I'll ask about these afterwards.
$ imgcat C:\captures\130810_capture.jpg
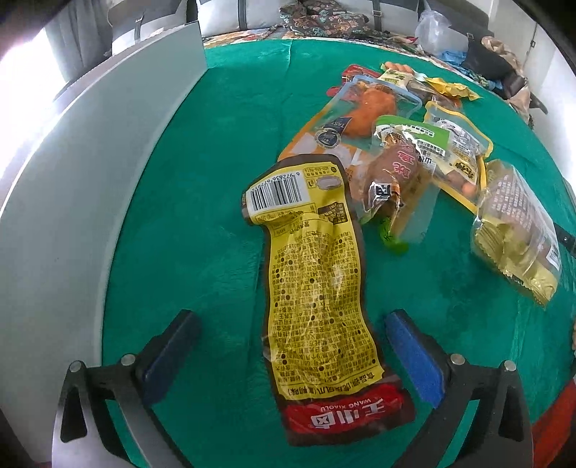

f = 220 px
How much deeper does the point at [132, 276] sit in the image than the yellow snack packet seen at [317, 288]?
0.024 metres.
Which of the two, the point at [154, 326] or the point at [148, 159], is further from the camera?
The point at [148, 159].
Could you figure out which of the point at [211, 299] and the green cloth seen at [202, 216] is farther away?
The green cloth seen at [202, 216].
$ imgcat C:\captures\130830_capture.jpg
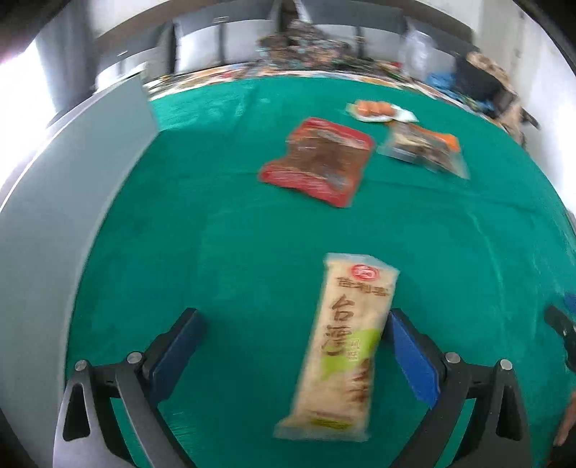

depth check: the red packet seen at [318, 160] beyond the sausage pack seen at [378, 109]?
No.
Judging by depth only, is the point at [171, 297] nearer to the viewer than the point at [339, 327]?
No.
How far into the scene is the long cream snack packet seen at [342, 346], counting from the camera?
0.091 metres.
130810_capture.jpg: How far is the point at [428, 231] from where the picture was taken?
0.128 metres.
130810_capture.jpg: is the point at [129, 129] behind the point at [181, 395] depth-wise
Yes.
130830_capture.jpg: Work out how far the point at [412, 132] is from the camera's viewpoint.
0.201 metres.
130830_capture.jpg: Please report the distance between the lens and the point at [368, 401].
0.077 metres.
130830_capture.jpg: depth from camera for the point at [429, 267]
0.126 metres.
